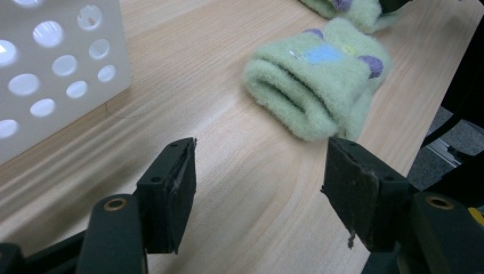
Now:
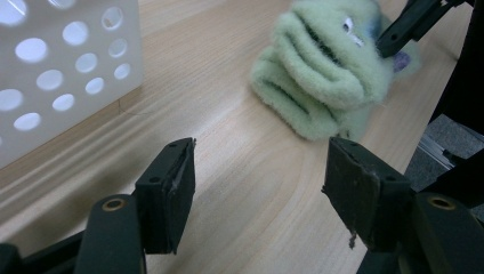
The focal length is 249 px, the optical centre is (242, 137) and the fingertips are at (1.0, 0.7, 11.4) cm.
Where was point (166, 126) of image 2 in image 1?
[155, 129]
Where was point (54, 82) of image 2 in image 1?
[29, 87]
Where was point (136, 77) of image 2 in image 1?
[123, 79]
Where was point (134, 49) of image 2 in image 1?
[118, 50]
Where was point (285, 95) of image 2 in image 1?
[281, 94]
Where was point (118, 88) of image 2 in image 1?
[103, 91]
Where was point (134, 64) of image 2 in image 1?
[119, 66]
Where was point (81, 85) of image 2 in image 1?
[61, 89]
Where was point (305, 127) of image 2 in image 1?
[301, 127]
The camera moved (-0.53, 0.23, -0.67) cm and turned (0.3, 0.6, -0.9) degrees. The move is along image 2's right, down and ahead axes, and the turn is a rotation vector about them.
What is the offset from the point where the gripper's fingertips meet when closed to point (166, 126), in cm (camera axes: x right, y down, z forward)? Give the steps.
Same point in image 1: (155, 129)
Lens distortion: small
With the camera's turn undone = (155, 129) rotated by (-0.3, -0.6, 0.9) degrees = (152, 129)
Shift in x = 152 - 166 = -14 px
Pixels from centre = 152 - 242 = -90 px
Depth = (focal length * move right - pixels from centre * move ahead) / shift = (249 * (-0.53) - (-90) * (-0.67)) / (-14) = (-131.97 - 60.3) / (-14) = -192.27 / (-14) = 13.7 cm
Right of the camera = (x - centre x) * depth / focal length = (166 - 242) * 13.7 / 249 = -4.2 cm
Down from the camera = (y - centre y) * depth / focal length = (126 - 137) * 13.7 / 249 = -0.6 cm
From the fingertips = (right, down, depth) - fingertips = (-4.2, -0.6, 13.7) - (1.0, 0.7, 11.4) = (-5.2, -1.3, 2.3) cm
Would the fingertips close on that exact spot? no
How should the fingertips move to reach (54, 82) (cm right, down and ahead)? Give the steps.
Same point in image 1: (29, 87)
Lens distortion: small
With the camera's turn undone = (29, 87) rotated by (-0.3, -0.6, 0.9) degrees = (25, 85)
Shift in x = 25 - 54 = -29 px
Pixels from centre = 25 - 242 = -217 px
Depth = (focal length * move right - pixels from centre * move ahead) / shift = (249 * (-0.53) - (-217) * (-0.67)) / (-29) = (-131.97 - 145.39) / (-29) = -277.36 / (-29) = 9.6 cm
Right of the camera = (x - centre x) * depth / focal length = (54 - 242) * 9.6 / 249 = -7.2 cm
Down from the camera = (y - centre y) * depth / focal length = (82 - 137) * 9.6 / 249 = -2.1 cm
From the fingertips = (right, down, depth) - fingertips = (-7.2, -2.1, 9.6) - (1.0, 0.7, 11.4) = (-8.2, -2.8, -1.8) cm
Would the fingertips close on that exact spot? no
